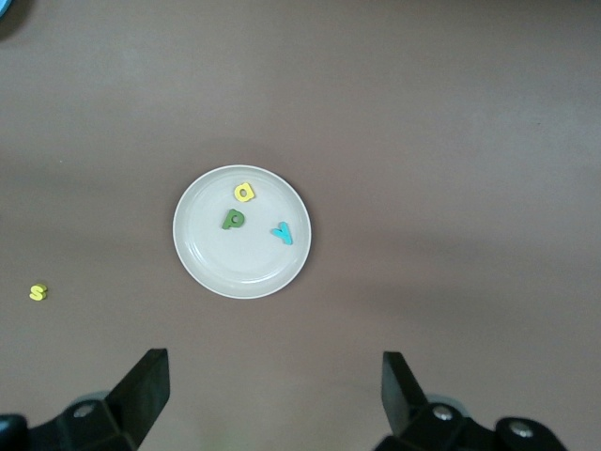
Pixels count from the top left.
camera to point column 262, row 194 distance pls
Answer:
About 52.7 centimetres.
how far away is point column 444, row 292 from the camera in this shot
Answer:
About 56.2 centimetres.
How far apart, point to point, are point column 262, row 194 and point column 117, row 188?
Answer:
About 21.6 centimetres.
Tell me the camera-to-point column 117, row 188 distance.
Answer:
About 53.5 centimetres.
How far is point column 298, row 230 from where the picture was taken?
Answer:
About 53.5 centimetres.
